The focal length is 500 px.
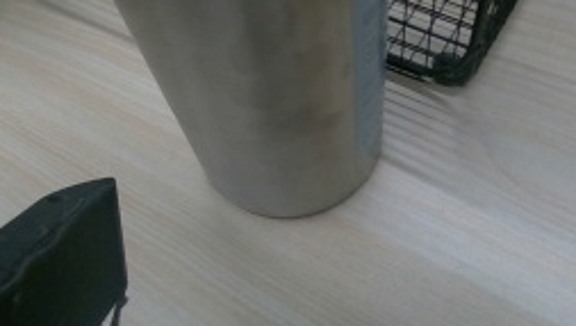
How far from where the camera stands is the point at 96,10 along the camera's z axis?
0.316 metres

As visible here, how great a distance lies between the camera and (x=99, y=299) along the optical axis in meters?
0.079

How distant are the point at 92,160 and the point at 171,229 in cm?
6.1

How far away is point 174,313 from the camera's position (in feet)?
0.676

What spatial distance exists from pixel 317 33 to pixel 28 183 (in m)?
0.182

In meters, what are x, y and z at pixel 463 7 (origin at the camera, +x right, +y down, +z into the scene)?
(0.099, -0.087, 0.272)

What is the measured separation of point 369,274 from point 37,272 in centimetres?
15.7

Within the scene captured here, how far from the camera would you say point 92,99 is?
276 mm

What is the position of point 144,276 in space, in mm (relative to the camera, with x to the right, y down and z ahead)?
(-61, 49, 216)

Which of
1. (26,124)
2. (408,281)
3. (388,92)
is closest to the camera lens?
(408,281)

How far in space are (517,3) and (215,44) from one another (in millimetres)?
210

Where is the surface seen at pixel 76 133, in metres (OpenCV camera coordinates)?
(-0.110, -0.016, 0.265)

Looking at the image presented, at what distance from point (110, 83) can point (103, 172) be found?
5.9 cm

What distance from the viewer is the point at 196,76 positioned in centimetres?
15.5

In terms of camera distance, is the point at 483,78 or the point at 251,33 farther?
the point at 483,78

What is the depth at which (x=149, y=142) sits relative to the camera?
0.834 ft

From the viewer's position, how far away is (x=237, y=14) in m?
0.131

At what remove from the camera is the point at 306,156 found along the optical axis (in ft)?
0.604

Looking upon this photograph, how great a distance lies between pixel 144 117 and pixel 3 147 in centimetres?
7.6

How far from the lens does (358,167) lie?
209 mm

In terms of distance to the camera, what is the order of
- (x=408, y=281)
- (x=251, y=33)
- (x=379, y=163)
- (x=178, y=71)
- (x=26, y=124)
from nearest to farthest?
(x=251, y=33)
(x=178, y=71)
(x=408, y=281)
(x=379, y=163)
(x=26, y=124)

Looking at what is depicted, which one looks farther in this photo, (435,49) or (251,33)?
(435,49)

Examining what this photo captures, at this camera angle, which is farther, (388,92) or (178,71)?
(388,92)
